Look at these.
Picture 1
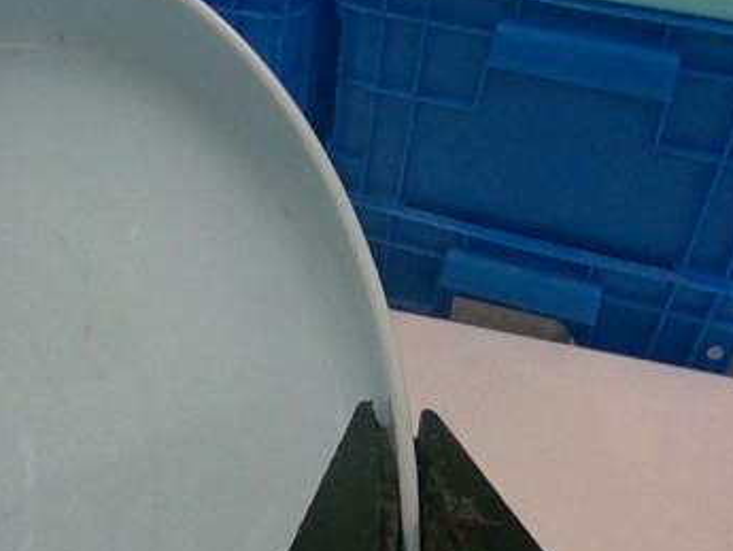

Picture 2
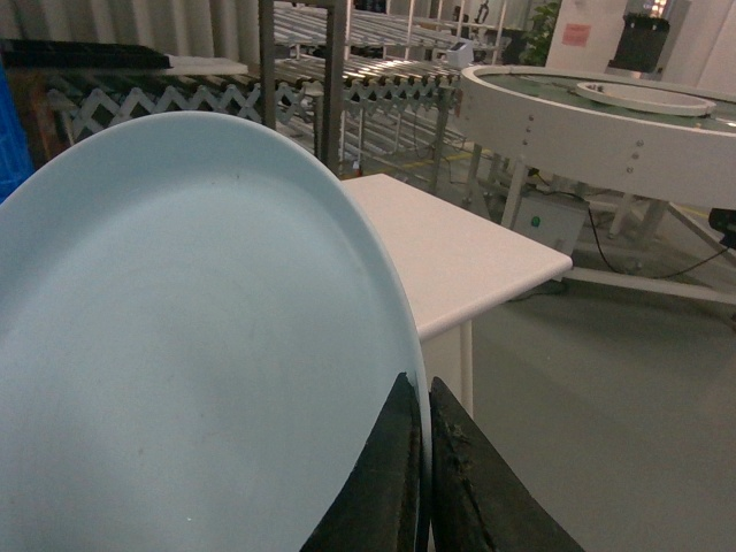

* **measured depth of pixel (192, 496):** 4.8 inches.
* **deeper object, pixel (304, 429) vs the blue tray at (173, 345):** The blue tray at (173, 345).
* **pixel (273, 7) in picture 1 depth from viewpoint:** 19.3 inches.
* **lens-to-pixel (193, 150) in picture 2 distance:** 5.4 inches.
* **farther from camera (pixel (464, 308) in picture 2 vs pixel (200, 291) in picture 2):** Pixel (464, 308) in picture 2.
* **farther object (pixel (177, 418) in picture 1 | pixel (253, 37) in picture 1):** Pixel (253, 37) in picture 1.
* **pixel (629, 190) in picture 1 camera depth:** 21.4 inches.
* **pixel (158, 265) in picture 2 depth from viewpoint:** 5.6 inches.
